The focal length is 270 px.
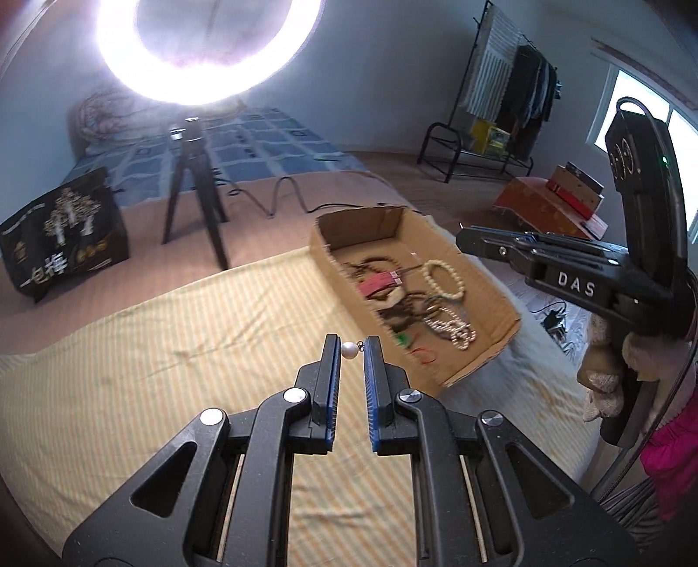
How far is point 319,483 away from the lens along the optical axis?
17.9cm

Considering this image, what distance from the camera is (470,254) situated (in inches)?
6.82

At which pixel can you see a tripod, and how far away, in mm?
[203,180], 289 mm

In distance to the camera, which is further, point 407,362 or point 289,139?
point 289,139

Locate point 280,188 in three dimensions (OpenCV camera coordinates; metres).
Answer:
(-0.143, -0.179, 0.523)

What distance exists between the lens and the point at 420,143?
2.081m

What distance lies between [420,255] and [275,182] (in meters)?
0.344

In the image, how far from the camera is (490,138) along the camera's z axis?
1.769 m

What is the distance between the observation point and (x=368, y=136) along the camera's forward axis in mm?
1831

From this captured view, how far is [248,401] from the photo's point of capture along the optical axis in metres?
0.220

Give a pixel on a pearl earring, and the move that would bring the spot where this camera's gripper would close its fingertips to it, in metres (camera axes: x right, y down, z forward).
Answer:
[349,349], offset (0.000, 0.007, 0.017)

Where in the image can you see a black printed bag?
(66,231)

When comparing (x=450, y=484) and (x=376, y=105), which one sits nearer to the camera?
(x=450, y=484)

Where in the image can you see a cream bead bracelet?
(443, 279)

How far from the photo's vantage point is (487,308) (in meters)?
0.330

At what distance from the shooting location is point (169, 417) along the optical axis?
183 mm

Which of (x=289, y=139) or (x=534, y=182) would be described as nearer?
(x=289, y=139)

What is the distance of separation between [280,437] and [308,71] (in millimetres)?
1785

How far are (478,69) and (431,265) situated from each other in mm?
1862

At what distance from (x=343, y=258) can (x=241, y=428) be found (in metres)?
0.333

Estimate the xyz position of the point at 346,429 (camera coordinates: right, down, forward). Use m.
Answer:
(-0.003, 0.143, 0.221)

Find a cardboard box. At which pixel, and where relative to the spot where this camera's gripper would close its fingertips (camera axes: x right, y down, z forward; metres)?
[493, 301], offset (0.191, 0.000, 0.190)
